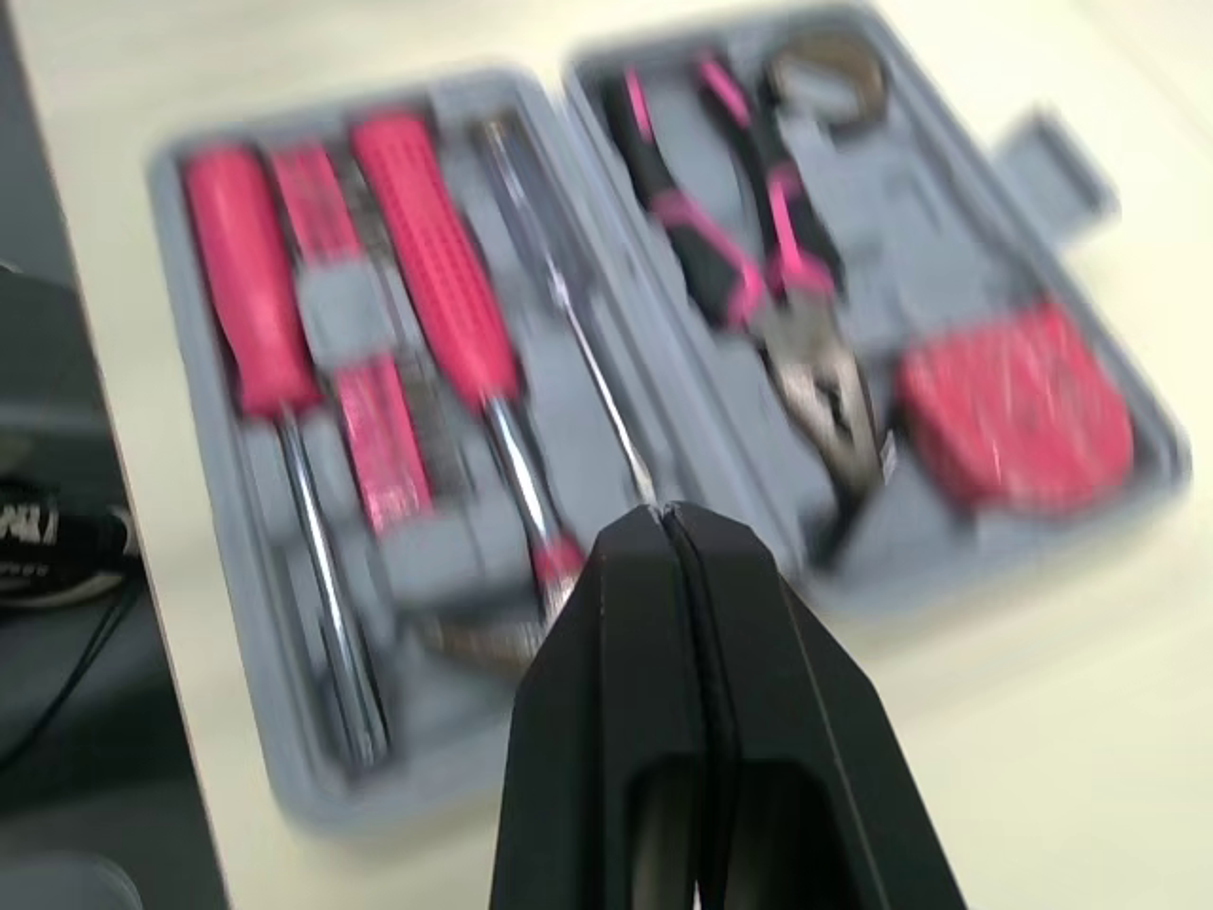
Q1. If this photo were rotated 180 degrees, which side would the pink-handled screwdriver at (x=237, y=232) be on, left or right?
a: left b: right
A1. b

Q2. To bring the pink tape measure at (x=1016, y=418) horizontally closer to the pink-handled screwdriver at (x=237, y=232), is moving it rightward in the image the wrong way?
a: no b: yes
A2. b

